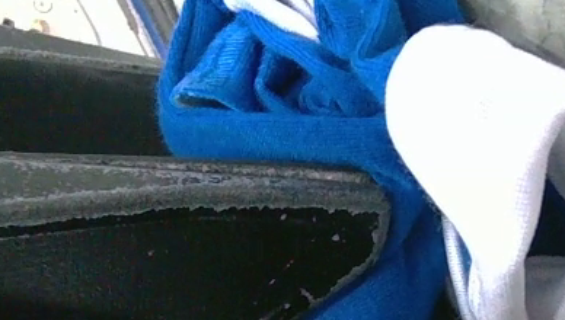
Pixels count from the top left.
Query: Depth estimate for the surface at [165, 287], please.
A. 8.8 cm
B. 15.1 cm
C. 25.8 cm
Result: A
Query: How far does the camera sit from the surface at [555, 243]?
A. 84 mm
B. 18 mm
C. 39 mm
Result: A
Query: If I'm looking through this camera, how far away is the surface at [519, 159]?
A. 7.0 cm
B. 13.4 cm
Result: A
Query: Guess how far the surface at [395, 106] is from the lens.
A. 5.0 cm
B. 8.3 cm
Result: B
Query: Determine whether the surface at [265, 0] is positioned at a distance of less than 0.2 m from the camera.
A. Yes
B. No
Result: A
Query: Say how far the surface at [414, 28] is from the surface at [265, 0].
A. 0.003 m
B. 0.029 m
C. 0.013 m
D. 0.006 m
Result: B
